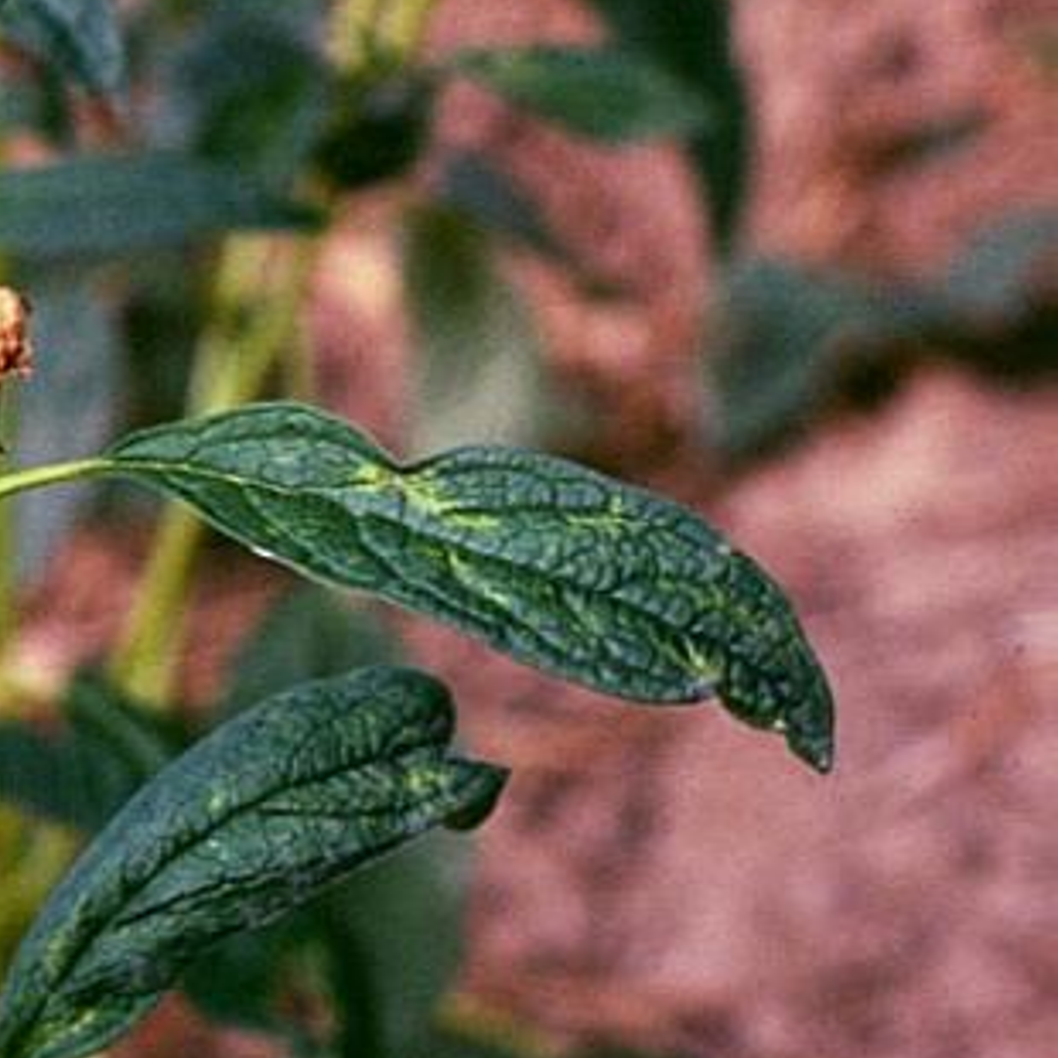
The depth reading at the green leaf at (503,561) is 18.6 inches.
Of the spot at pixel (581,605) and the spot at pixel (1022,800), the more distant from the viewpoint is the spot at pixel (1022,800).
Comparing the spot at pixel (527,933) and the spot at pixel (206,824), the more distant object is the spot at pixel (527,933).
